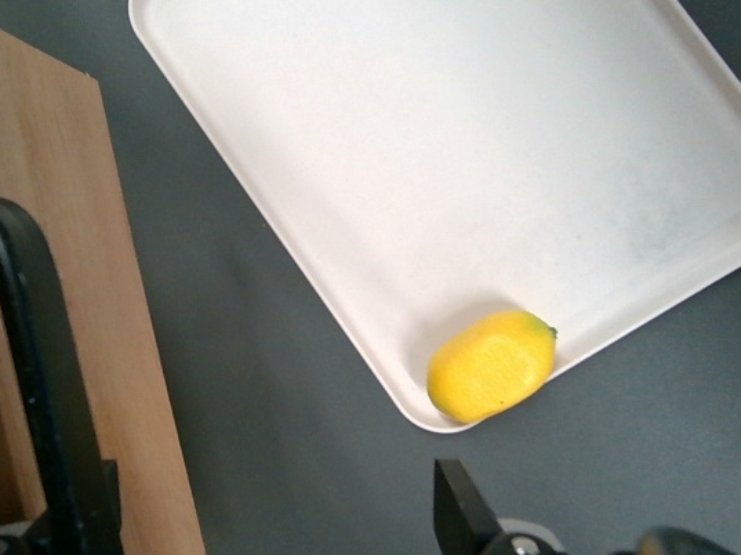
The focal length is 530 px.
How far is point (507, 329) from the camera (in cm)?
30.6
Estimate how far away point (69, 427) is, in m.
0.111
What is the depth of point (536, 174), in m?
0.328
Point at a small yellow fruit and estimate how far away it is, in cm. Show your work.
Location: (497, 362)
Edge pixels: (434, 402), (551, 329)
Apparent size = sqrt((551 - 434)^2 + (402 - 329)^2) = 138 px
Actual size: about 8.0 cm
Depth = focal length * actual size / apparent size = 530 * 8.0 / 138 = 30.7 cm
